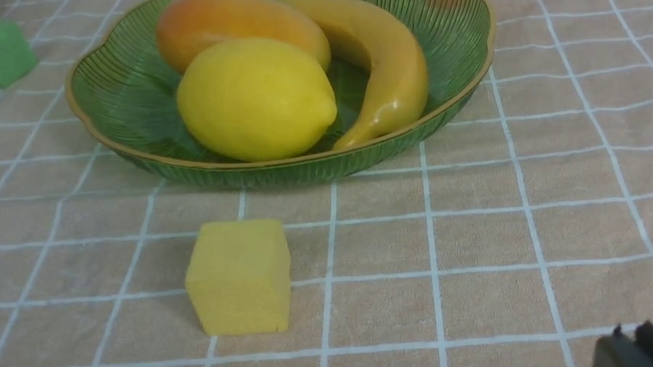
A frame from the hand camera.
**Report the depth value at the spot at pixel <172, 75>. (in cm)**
46.3 centimetres

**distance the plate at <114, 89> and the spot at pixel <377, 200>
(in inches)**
7.6 inches

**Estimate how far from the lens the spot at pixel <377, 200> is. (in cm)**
34.2 centimetres

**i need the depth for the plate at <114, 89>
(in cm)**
42.9 centimetres

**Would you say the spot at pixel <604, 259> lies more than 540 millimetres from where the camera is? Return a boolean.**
False

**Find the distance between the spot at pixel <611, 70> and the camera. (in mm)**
404 millimetres

